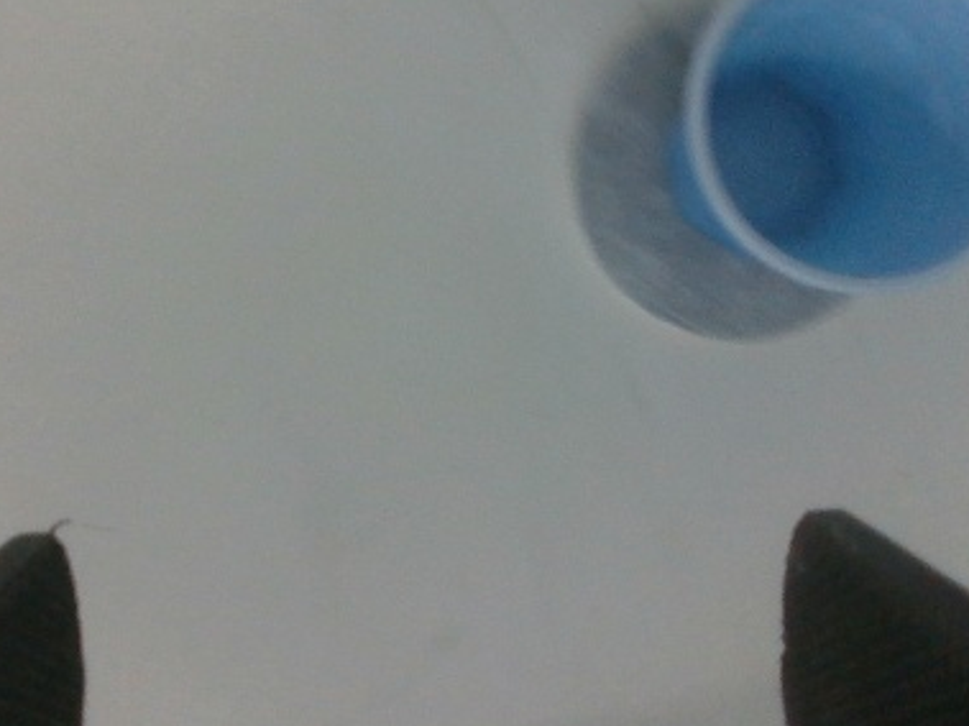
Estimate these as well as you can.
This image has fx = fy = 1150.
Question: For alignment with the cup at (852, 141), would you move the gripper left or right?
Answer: From what I can see, right.

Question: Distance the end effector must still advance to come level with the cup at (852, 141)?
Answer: I'd say 18.7 cm.

